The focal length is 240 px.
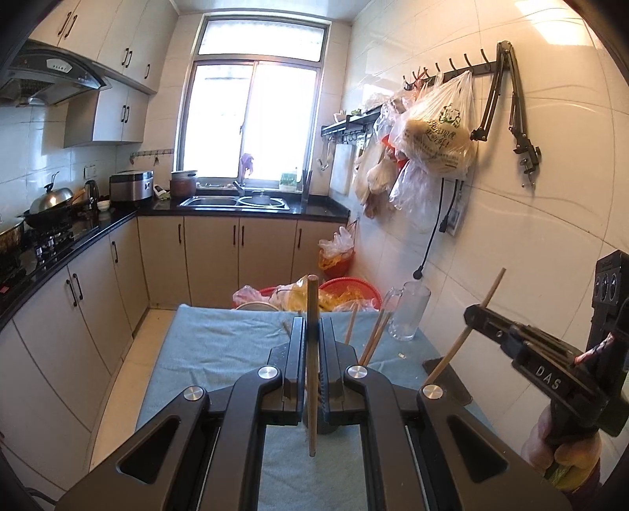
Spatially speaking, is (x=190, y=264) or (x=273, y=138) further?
(x=273, y=138)

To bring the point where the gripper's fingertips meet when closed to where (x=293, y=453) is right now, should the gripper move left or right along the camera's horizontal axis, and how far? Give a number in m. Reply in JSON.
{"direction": "left", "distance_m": 0.031}

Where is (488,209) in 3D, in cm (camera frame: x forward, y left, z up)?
(53.9, -49.6, 14.9)

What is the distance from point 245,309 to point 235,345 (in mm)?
463

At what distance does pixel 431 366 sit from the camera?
0.518m

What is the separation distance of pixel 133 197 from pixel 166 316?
2.884ft

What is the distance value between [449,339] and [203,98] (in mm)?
2337

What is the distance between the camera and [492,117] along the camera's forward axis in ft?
1.445

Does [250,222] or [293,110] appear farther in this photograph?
[293,110]

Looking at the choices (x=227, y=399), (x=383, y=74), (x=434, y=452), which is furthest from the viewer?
(x=383, y=74)

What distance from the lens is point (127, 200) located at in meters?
1.187

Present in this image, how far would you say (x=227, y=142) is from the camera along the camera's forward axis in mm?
1785

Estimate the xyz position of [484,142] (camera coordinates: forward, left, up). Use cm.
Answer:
(51.4, -50.8, 35.3)

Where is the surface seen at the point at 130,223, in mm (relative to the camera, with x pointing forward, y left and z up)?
(1176, 1134, 238)

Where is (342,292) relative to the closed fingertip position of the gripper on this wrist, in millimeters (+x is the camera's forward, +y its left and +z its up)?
(1008, -141, -108)

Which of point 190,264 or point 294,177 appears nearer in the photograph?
point 190,264

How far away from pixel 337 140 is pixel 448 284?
144.9 cm

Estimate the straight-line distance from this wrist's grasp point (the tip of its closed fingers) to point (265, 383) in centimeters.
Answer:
5.9

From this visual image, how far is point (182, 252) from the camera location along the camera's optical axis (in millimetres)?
1439

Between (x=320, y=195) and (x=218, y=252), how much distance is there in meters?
0.974

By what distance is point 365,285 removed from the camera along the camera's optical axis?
1098mm

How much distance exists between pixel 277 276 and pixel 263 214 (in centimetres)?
44.4

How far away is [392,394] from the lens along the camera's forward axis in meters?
0.066

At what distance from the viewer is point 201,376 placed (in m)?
0.414

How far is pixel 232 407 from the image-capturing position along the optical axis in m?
0.060

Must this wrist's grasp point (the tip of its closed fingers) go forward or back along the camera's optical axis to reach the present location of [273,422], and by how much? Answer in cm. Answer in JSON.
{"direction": "back", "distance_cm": 6.3}

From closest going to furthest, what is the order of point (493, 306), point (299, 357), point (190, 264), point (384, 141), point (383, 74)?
1. point (299, 357)
2. point (493, 306)
3. point (384, 141)
4. point (383, 74)
5. point (190, 264)
